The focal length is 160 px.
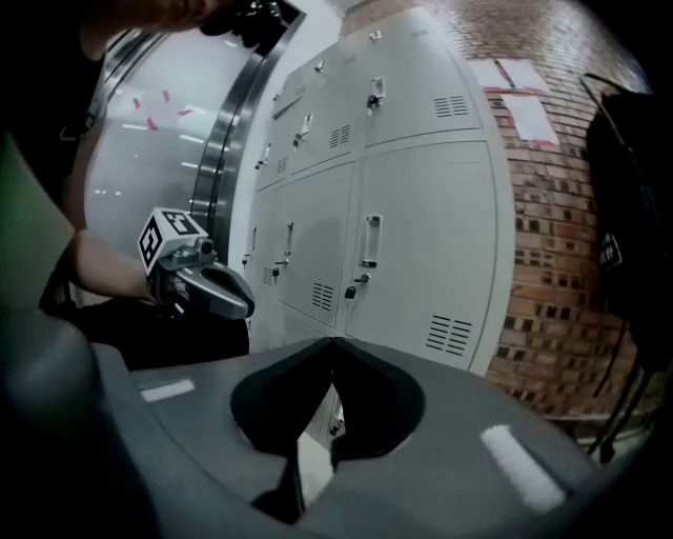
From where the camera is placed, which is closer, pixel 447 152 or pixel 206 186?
pixel 447 152

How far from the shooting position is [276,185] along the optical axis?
1.887ft

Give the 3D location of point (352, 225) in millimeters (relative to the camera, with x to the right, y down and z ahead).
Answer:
(36, -96, 357)

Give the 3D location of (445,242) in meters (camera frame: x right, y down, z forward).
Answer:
(0.190, -0.044, 0.246)

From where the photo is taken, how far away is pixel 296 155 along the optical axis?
50.0cm

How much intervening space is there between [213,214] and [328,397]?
0.890 metres

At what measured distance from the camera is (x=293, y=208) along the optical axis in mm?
494

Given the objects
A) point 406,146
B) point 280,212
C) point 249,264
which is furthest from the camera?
point 249,264

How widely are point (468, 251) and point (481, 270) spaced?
39mm

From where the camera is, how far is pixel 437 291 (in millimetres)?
254

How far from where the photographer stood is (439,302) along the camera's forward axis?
0.253 m

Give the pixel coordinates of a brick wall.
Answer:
(557, 211)

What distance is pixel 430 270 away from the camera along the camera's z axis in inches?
10.32

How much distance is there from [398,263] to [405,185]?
15.8cm

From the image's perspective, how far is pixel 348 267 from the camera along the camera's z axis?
0.363 metres

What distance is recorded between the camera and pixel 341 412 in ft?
1.183

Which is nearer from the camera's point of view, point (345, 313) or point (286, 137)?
point (345, 313)

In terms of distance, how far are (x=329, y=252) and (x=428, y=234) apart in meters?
0.230
